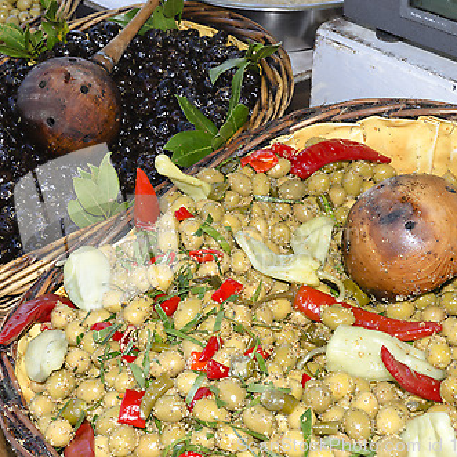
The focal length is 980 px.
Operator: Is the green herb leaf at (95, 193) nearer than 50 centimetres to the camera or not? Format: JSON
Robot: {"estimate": false}
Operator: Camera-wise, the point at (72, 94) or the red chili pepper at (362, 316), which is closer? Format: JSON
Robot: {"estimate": "red chili pepper at (362, 316)"}
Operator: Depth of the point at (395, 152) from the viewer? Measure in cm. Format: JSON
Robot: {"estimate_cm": 83.5}
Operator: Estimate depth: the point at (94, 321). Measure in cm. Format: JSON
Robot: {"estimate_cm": 73.4}
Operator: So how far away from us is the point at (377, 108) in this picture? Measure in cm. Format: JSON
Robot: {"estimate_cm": 82.9}
